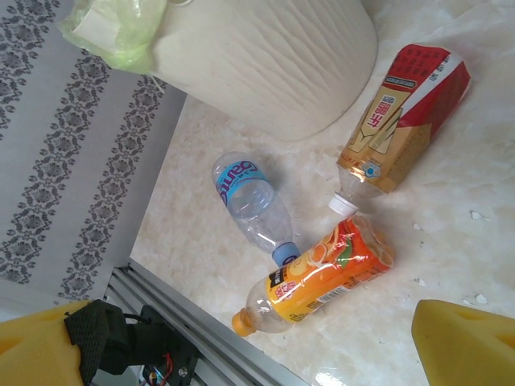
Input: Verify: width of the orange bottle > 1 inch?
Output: yes
